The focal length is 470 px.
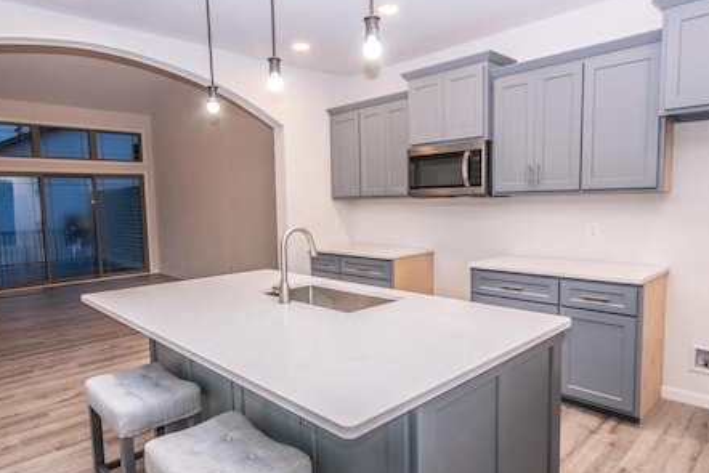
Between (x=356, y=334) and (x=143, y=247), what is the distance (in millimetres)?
8396

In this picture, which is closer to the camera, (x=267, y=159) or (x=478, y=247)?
(x=478, y=247)

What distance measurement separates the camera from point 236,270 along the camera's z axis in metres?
6.85

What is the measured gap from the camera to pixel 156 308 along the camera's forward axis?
2.15 meters

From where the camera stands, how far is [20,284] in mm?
7742

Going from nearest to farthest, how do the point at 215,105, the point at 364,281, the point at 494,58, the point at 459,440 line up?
the point at 459,440 < the point at 215,105 < the point at 494,58 < the point at 364,281

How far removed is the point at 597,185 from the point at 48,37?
12.4 feet

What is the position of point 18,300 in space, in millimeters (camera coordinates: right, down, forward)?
(-4945, 947, 6800)

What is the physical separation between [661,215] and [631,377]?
3.50 ft

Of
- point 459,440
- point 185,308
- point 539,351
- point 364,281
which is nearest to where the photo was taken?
point 459,440

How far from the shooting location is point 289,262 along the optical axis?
466 centimetres

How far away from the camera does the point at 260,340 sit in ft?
5.23

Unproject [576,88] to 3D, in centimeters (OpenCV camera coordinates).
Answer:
(143, -95, 306)

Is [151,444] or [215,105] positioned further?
[215,105]

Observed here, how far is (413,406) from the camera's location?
1114 mm

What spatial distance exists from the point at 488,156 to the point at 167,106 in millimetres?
6402

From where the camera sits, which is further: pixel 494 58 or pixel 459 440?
pixel 494 58

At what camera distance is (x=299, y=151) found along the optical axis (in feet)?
15.1

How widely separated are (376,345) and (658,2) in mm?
2522

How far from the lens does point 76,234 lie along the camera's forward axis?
8398mm

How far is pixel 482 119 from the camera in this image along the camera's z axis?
347cm

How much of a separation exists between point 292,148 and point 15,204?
235 inches

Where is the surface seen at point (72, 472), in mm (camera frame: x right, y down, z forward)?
(-1489, 1247, 2431)
